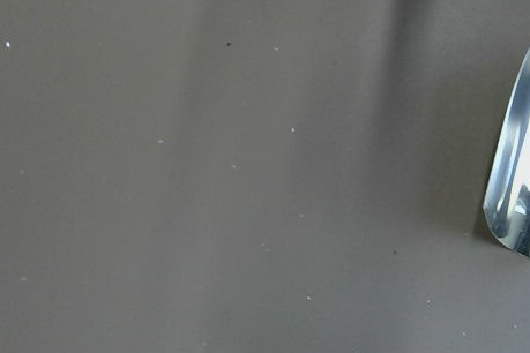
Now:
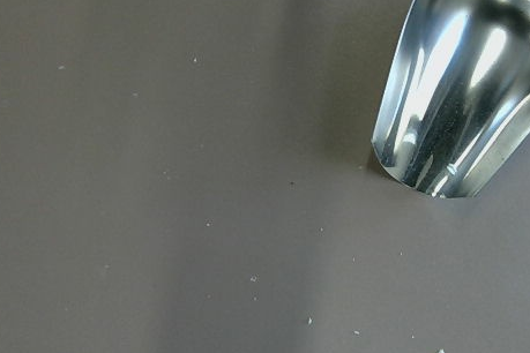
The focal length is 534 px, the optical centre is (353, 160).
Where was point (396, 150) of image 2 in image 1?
[509, 217]
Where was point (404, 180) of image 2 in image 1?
[516, 248]
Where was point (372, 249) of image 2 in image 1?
[483, 322]
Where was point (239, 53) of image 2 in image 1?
[337, 121]
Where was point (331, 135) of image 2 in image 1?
[434, 202]
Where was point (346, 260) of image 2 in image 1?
[456, 334]
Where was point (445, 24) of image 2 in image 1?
out of view
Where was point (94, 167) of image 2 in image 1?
[193, 241]
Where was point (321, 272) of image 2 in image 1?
[430, 348]
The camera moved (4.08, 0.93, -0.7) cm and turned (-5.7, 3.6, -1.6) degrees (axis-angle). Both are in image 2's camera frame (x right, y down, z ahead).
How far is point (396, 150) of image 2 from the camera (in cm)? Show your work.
Same point in image 1: (509, 217)
Lens distortion: small
Without the rotation = (509, 217) rotated by (5.7, -3.6, 1.6) degrees = (471, 167)
Shift in x = 471 - 396 = 75 px
Pixels from centre = 471 - 353 = 118 px
Depth = (focal length * move right - pixels from centre * move ahead) / shift = (534 * 4.08 - 118 * (-0.7)) / 75 = (2178.72 - (-82.6)) / 75 = 2261.32 / 75 = 30.2 cm
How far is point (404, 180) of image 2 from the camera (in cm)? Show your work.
Same point in image 1: (516, 248)
Lens distortion: small
Without the rotation = (516, 248) rotated by (5.7, -3.6, 1.6) degrees = (477, 197)
Shift in x = 477 - 404 = 73 px
Pixels from centre = 477 - 353 = 124 px
Depth = (focal length * move right - pixels from centre * move ahead) / shift = (534 * 4.08 - 124 * (-0.7)) / 73 = (2178.72 - (-86.8)) / 73 = 2265.52 / 73 = 31.0 cm
